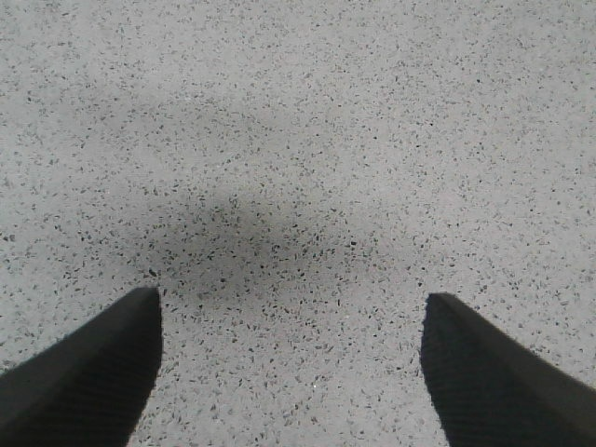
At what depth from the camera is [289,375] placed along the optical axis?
252 millimetres

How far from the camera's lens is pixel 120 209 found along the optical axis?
0.907ft

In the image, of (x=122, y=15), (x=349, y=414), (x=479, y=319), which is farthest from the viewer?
(x=122, y=15)

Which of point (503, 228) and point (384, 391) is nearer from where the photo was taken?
point (384, 391)

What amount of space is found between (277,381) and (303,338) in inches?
1.05

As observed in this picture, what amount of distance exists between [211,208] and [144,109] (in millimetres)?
82

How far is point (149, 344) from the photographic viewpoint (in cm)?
10.7

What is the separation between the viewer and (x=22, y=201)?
27.4cm

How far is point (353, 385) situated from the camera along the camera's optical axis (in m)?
0.252

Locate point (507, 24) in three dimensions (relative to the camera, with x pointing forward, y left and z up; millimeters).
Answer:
(347, -159, 141)

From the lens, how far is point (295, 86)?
315 mm

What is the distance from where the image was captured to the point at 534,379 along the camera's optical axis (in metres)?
0.077

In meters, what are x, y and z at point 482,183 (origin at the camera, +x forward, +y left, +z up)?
(0.300, -0.122, 0.019)

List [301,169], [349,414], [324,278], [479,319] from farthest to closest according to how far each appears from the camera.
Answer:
[301,169]
[324,278]
[349,414]
[479,319]

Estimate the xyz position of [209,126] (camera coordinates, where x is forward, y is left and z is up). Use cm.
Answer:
(30.0, 5.5, 5.7)

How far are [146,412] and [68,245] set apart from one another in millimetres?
104

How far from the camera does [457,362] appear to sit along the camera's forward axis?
0.098 metres

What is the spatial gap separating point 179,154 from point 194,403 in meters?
0.147

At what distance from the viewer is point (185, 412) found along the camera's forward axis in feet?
0.794

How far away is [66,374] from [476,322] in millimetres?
78

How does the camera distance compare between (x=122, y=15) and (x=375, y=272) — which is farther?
(x=122, y=15)

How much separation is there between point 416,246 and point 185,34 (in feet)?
0.700

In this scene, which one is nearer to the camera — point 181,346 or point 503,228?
point 181,346
